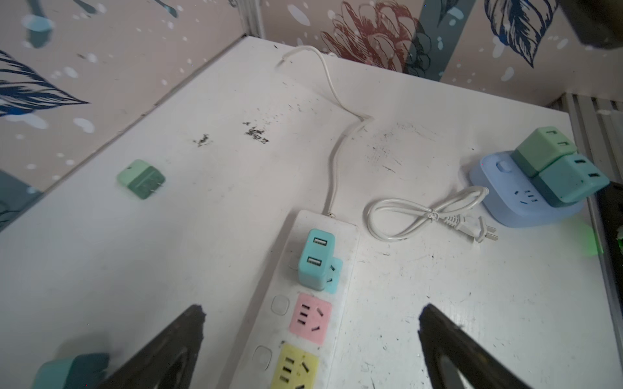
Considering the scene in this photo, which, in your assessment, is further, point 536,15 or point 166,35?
point 166,35

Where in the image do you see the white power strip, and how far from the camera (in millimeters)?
(347, 236), 250 millimeters

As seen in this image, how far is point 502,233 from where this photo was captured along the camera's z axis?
0.278m

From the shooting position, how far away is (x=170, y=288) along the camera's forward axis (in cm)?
25.3

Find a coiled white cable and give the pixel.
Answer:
[421,216]

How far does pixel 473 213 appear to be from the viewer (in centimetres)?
29.3

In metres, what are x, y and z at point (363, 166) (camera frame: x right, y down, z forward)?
(0.084, -0.033, 0.340)

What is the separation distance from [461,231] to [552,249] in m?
0.103

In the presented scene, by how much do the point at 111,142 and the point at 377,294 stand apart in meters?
0.511

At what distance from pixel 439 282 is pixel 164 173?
40.6cm

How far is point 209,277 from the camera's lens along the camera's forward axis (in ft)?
0.848

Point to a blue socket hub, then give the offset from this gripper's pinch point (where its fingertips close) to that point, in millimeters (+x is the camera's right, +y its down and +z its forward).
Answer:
(526, 202), offset (265, -37, 173)

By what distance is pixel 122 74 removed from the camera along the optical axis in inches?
15.82

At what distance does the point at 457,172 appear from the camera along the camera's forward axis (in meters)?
0.330

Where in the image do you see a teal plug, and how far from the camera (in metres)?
[316,259], 0.192 metres

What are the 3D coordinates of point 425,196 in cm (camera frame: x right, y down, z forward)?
(16.3, 0.9, 31.0)

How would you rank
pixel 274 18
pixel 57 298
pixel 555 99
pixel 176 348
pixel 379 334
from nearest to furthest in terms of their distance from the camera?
1. pixel 176 348
2. pixel 379 334
3. pixel 57 298
4. pixel 555 99
5. pixel 274 18

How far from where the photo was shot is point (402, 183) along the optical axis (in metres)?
0.321

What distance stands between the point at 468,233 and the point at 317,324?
20.9 centimetres

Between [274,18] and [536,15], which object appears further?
[274,18]

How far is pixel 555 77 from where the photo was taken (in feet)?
1.338
